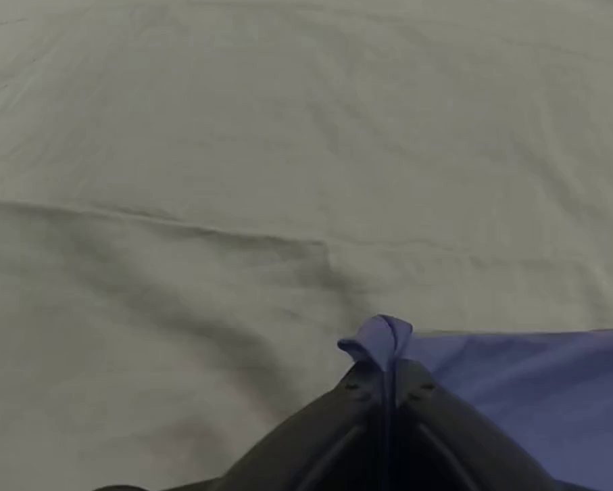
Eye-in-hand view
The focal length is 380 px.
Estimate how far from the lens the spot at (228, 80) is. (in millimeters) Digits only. 219
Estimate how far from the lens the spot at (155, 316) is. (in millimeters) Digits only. 158
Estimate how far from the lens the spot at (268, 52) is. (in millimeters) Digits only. 231
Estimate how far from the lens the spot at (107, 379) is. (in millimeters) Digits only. 146
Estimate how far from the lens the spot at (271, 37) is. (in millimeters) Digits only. 239
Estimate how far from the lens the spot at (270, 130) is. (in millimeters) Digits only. 200
